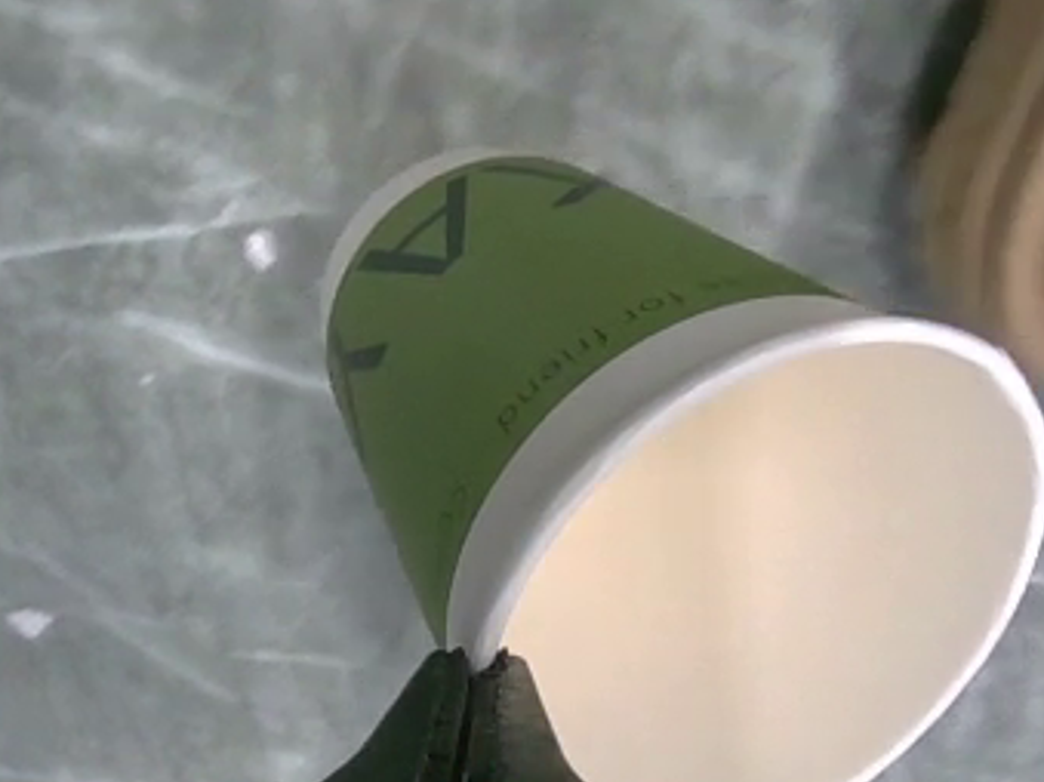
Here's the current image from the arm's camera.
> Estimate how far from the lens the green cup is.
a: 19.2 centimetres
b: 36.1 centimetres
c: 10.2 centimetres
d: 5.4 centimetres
a
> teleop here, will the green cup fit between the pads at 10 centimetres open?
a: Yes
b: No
a
